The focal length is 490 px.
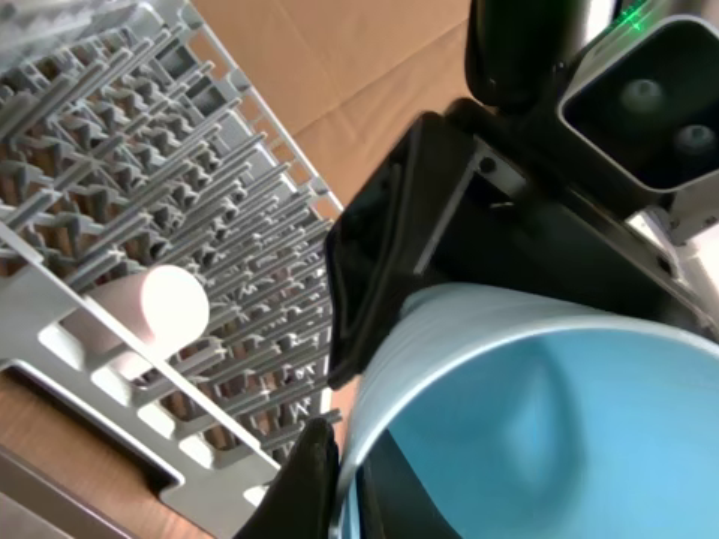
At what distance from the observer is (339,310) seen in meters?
0.144

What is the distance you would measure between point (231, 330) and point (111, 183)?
0.632ft

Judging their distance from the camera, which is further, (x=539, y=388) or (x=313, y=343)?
(x=313, y=343)

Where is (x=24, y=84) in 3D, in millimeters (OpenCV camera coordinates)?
(-294, -162, 414)

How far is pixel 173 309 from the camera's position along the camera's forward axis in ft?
1.075

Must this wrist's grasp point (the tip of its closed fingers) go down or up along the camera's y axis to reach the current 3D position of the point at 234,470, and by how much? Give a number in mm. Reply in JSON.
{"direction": "down", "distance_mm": 115}

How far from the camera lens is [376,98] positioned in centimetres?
81.6

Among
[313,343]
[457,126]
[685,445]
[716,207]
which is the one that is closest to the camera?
[685,445]

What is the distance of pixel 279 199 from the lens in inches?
26.78

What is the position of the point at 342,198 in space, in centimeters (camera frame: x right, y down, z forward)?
(-3.3, -13.2, 90.7)

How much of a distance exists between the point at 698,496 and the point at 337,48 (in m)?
0.798

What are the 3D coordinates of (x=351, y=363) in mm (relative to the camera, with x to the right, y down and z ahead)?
(-2, 22, 117)

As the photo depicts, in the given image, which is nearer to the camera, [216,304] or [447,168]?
[447,168]

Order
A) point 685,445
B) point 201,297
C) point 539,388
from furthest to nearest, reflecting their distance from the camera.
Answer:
1. point 201,297
2. point 539,388
3. point 685,445

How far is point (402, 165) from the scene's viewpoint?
5.53 inches

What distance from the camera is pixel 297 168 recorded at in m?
0.743

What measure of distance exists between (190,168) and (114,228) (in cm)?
19.1

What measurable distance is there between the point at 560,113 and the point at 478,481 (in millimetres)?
107

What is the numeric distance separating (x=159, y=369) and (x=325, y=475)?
0.846 ft

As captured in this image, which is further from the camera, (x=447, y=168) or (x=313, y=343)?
(x=313, y=343)

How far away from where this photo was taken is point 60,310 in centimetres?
27.0

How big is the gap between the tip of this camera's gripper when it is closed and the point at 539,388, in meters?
0.062

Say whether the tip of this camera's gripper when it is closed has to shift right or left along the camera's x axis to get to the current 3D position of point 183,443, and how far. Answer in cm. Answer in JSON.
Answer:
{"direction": "left", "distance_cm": 12.0}

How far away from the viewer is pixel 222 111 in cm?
63.8

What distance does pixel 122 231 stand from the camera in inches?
16.42

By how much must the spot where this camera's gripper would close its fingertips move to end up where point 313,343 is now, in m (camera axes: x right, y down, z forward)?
(-0.045, 0.046, 0.427)

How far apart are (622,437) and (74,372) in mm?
301
